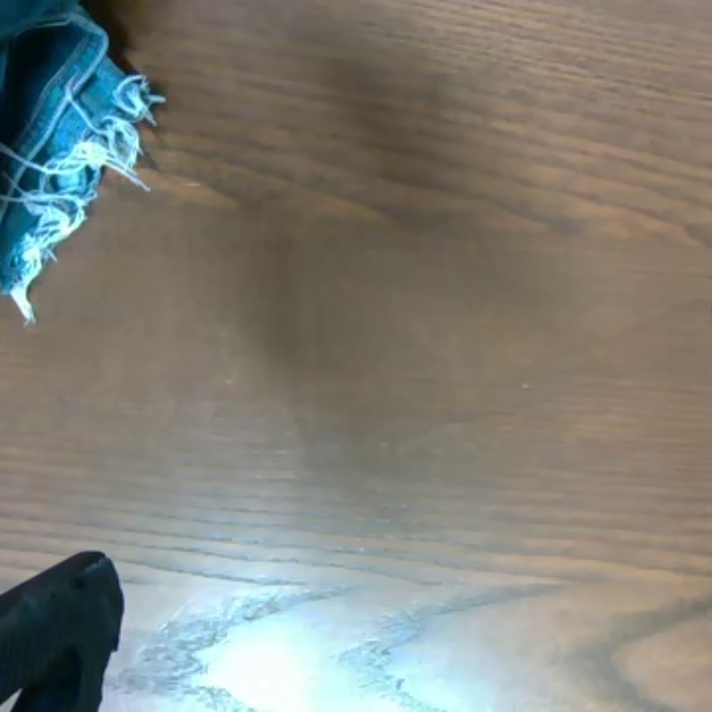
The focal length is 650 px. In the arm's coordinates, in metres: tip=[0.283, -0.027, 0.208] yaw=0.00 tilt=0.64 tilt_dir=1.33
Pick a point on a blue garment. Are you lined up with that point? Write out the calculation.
Blue garment: at (0, 101)
Where the gripper would land, going straight down: (343, 499)
Offset right in the picture ≈ -0.141 m
Offset up in the picture ≈ 0.154 m
Picture right, in the arm's axes = (cos(yaw), sin(yaw)) = (cos(0.00), sin(0.00)) = (1.000, 0.000)
Picture up, in the arm's axes = (-sin(yaw), cos(yaw)) = (0.000, 1.000)
Move = offset right · picture right + offset up · picture up = -0.141 · (1.000, 0.000) + 0.154 · (0.000, 1.000) = (-0.141, 0.154) m
Target = tip + move = (0.283, -0.027) + (-0.141, 0.154) = (0.142, 0.127) m
Length of the move = √((-0.141)² + 0.154²) = 0.209 m
Lined up (within 0.02 m)? 0.209 ≥ 0.02, so no
